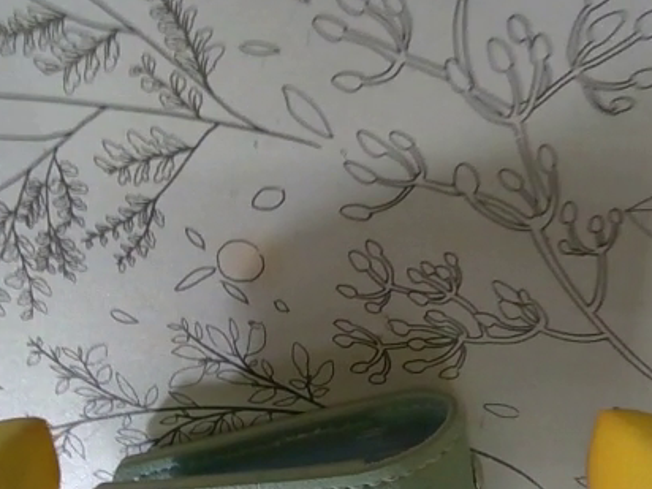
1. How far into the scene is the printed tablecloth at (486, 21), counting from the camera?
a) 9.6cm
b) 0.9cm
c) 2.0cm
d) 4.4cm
a
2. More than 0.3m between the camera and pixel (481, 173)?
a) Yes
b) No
b
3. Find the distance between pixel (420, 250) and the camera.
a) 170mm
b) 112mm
b
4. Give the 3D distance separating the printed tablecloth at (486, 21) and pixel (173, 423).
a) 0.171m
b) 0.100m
b
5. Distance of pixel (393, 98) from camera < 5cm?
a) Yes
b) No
b
